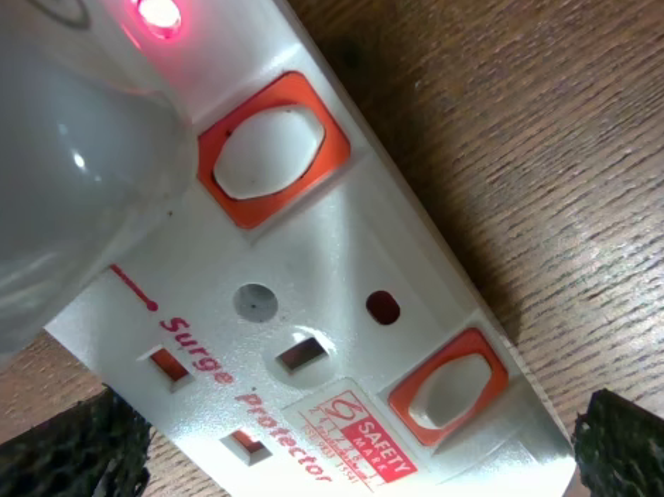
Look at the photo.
How wide is the orange switch at (x=459, y=381), so I know how far to open the claw? Tell me briefly.
=> Probably around 0.8 inches.
How far is the orange switch at (x=459, y=381) from where the picture was taken? Tell me briefly.
=> About 3.4 inches.
